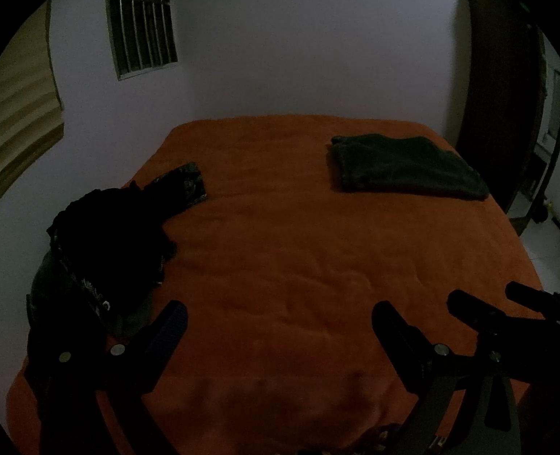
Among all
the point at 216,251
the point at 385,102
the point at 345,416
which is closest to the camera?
the point at 345,416

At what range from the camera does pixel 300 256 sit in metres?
0.470

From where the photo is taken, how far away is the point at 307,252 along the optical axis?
0.473m

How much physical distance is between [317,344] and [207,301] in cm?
22.7

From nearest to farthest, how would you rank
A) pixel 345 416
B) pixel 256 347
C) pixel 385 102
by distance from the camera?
pixel 345 416 → pixel 256 347 → pixel 385 102

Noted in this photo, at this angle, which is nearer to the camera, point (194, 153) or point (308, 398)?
point (308, 398)

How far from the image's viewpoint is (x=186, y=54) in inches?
34.76

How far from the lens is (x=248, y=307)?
396 mm

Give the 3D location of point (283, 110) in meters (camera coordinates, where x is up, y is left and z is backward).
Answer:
(0.653, -0.018, -1.130)

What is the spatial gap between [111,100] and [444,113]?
1739 millimetres

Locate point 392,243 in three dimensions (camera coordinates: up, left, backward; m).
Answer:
(-0.034, -0.256, -0.465)

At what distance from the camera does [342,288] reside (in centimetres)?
40.5

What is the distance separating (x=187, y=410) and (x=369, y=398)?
29.5 cm

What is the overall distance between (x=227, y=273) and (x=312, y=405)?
0.309 metres

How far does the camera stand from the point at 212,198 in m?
0.638

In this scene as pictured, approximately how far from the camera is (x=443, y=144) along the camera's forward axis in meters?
0.814

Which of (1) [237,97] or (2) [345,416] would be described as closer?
(2) [345,416]

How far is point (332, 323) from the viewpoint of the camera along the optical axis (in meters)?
0.356

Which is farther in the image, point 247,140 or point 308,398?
point 247,140

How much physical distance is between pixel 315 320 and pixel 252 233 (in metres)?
0.256

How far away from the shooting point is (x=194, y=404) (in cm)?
26.2

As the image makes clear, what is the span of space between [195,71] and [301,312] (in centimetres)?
129.1

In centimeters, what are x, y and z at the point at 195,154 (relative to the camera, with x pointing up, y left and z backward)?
(30.3, 34.9, -84.2)
